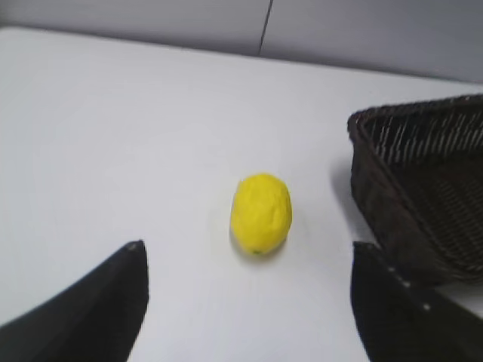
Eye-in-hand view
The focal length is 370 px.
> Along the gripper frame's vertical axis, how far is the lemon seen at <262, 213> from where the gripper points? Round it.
You'd move 7 cm down.
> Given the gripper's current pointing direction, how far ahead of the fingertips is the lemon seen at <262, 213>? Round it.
Something like 18 cm.
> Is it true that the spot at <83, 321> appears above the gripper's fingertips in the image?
No.
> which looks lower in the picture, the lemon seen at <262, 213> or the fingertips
The fingertips are lower in the picture.
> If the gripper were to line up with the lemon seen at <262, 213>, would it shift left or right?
That's right.
